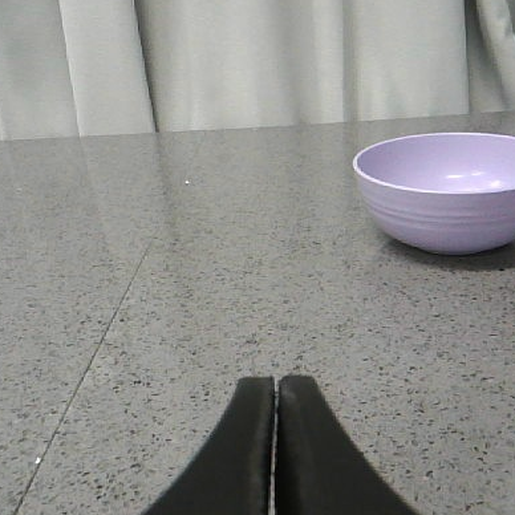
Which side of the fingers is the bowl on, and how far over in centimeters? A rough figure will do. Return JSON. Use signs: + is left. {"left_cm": -10}
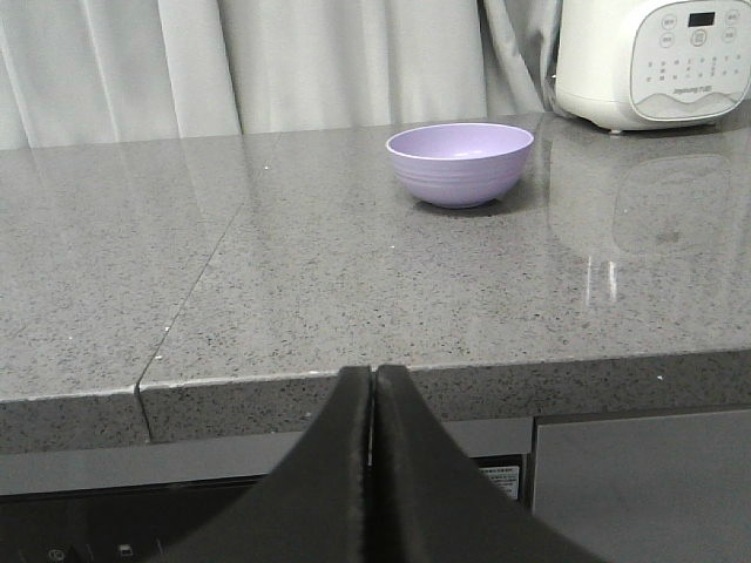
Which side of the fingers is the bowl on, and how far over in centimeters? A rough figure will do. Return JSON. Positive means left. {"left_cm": -7}
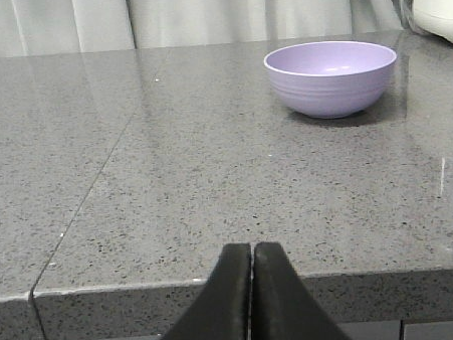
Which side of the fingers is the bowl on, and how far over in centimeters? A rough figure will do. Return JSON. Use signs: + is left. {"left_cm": -7}
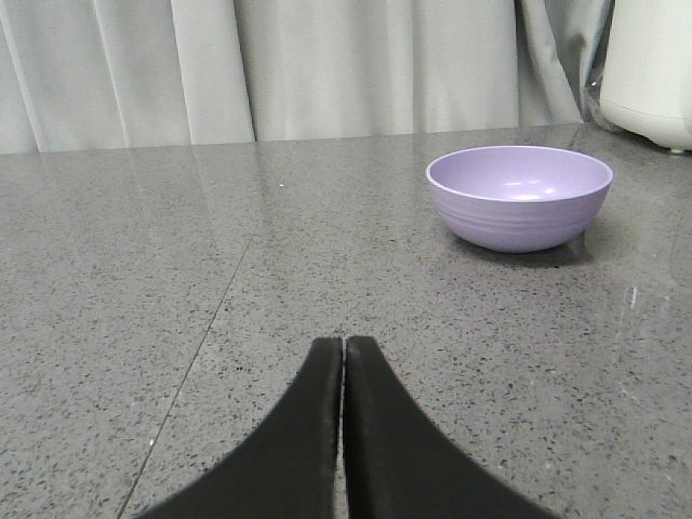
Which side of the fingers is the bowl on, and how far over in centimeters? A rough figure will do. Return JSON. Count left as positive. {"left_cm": -13}
